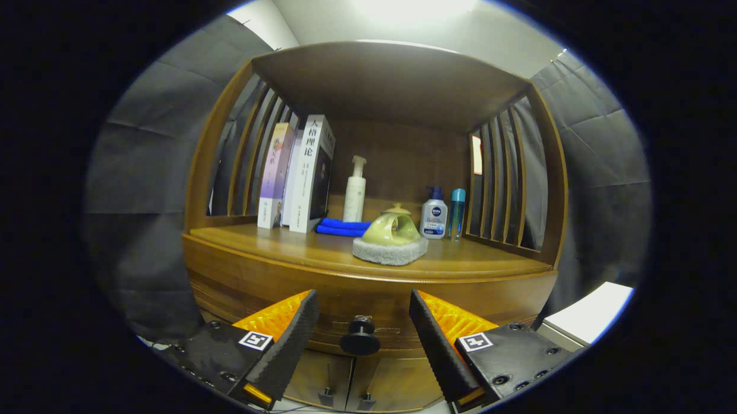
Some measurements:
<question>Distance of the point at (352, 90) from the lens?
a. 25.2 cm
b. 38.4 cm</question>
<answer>b</answer>
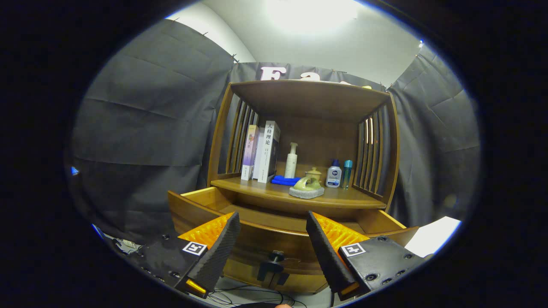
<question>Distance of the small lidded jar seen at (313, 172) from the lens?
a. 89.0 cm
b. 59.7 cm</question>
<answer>b</answer>
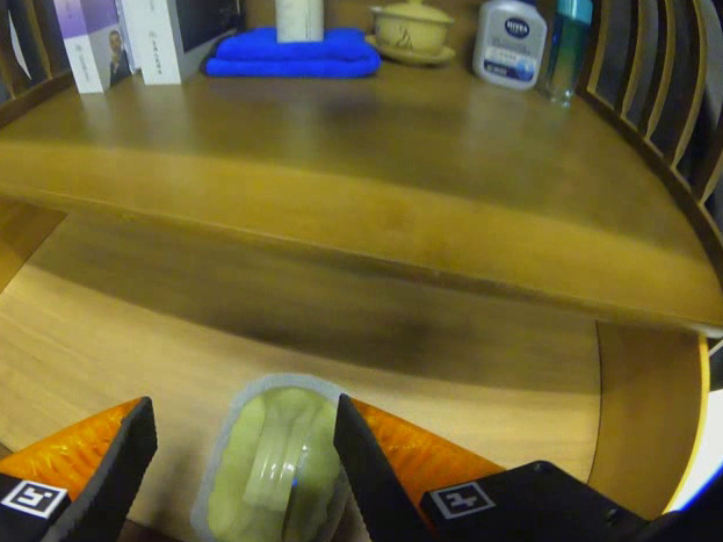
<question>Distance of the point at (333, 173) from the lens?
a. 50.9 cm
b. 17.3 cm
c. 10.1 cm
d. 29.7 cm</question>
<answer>b</answer>
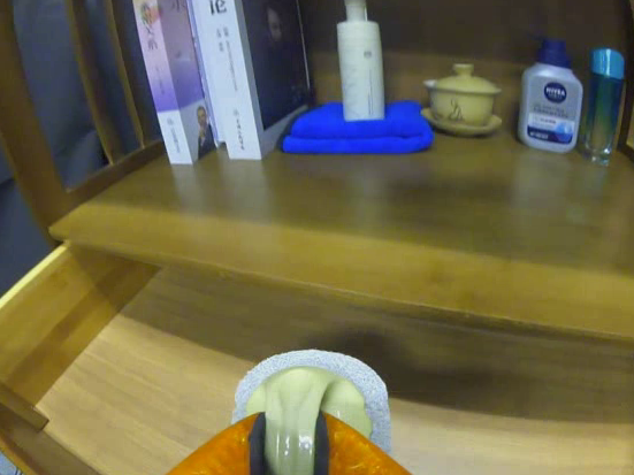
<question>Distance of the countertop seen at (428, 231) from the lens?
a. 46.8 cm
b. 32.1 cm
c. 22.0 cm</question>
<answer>c</answer>
